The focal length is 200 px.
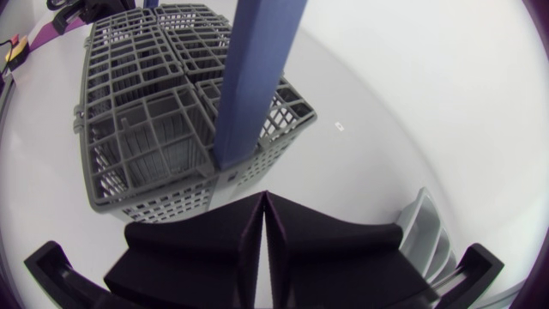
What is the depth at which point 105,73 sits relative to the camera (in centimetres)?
9.5

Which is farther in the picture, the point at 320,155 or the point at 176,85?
the point at 320,155

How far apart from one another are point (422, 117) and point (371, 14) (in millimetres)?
333

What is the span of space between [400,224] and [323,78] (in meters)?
0.352

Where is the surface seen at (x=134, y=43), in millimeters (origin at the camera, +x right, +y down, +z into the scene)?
(-110, -84, 118)

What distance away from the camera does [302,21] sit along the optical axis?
0.597 metres

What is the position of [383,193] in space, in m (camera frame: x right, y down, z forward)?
(0.205, 0.086, 0.293)

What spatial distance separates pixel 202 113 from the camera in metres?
0.104

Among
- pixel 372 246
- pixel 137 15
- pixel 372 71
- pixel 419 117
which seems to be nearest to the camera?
pixel 372 246

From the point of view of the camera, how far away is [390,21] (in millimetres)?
382

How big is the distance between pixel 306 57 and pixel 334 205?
1.251ft

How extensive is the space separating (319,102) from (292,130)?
261 mm

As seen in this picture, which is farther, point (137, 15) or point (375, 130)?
point (375, 130)

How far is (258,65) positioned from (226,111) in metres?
0.023

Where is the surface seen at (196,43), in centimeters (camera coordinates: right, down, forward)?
(-6.0, -8.5, 14.1)

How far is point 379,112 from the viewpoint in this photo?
454 millimetres

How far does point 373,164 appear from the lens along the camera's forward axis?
32.4cm

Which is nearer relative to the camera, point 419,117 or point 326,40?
point 419,117

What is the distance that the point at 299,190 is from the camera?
240 millimetres

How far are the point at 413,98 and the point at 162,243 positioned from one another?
23.89 inches

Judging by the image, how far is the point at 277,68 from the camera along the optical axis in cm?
6.8

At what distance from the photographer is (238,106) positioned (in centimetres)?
7.2

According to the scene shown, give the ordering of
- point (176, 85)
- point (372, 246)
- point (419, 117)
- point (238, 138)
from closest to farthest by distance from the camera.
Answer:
point (372, 246) → point (238, 138) → point (176, 85) → point (419, 117)
